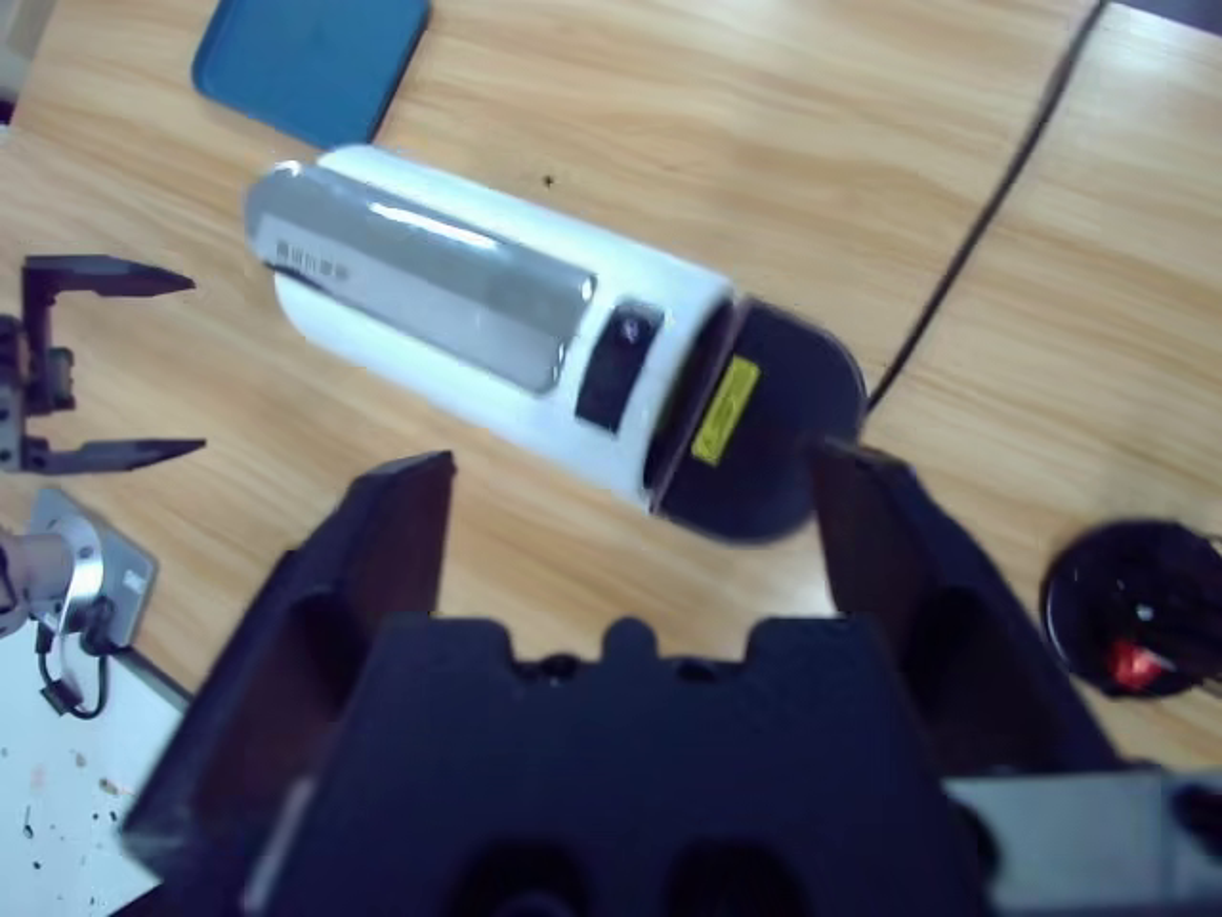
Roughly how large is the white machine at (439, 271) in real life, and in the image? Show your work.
True span ≈ 23.3 cm
Endpoints: (259, 182), (738, 419)
Span in the image = sqrt((738 - 259)^2 + (419 - 182)^2) = 534 px
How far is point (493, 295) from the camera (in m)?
0.220
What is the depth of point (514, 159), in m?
0.460
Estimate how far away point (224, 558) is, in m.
0.532
